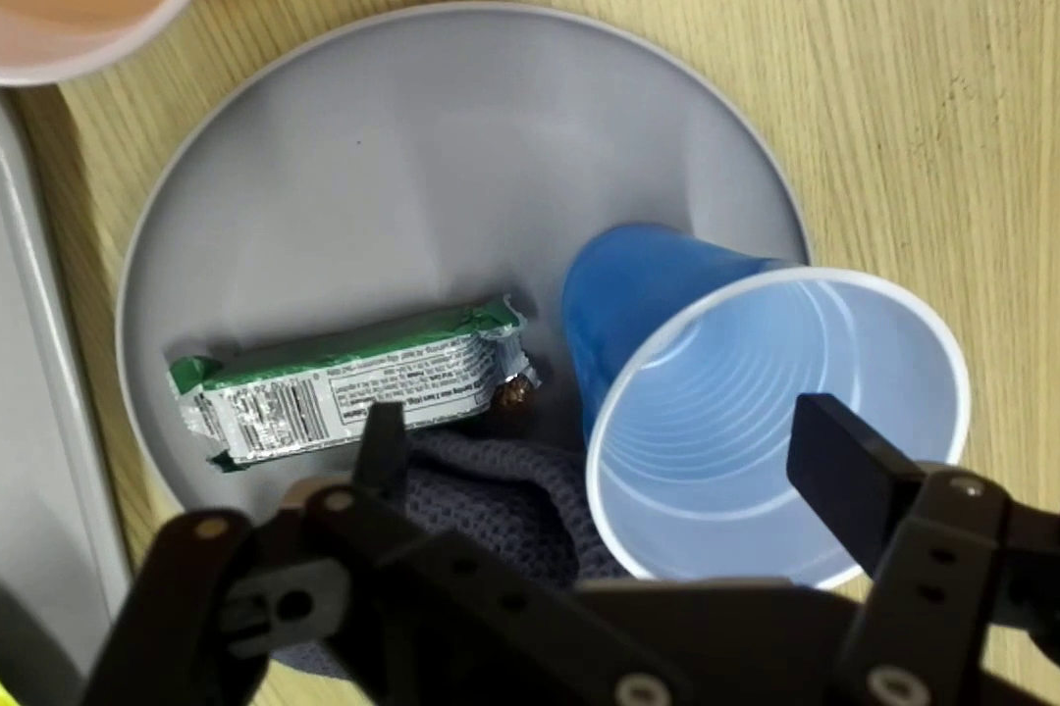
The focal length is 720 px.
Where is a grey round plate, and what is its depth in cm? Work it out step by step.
Location: (418, 147)
Opposite edges: (116, 310), (776, 168)
Size in the image = √((776 − 116)² + (310 − 168)²) = 675 px
True size ≈ 23.9 cm
Distance from the camera = focal length × true size / size in the image = 720 × 23.9 / 675 = 25.5 cm
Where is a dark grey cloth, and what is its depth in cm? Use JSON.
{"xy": [497, 500], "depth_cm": 24.1}
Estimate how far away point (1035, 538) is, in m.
0.107
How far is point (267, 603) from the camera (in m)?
0.101
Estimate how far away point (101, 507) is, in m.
0.290
